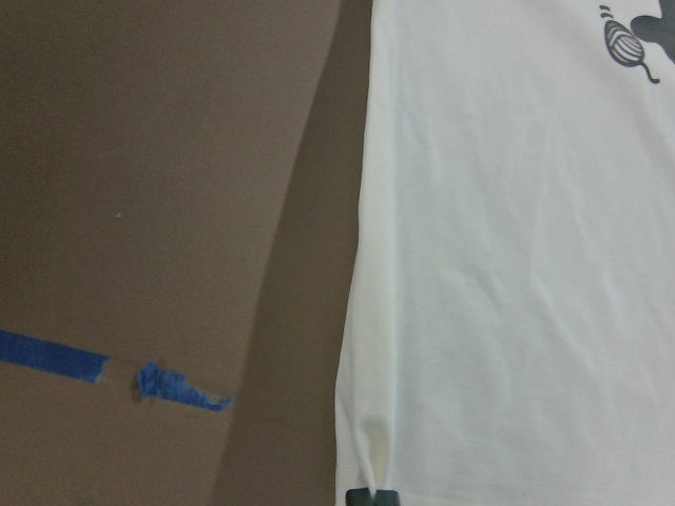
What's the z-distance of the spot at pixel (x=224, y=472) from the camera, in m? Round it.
Maybe 0.19 metres.
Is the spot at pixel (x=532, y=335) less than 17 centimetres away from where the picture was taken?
no
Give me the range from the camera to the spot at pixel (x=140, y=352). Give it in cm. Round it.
It's roughly 18 centimetres from the lens.
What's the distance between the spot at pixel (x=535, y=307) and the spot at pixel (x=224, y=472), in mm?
Roughly 162 millimetres in a straight line.
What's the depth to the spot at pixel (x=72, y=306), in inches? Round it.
7 inches, roughly.
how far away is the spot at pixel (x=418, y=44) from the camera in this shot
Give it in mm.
240 millimetres or so.
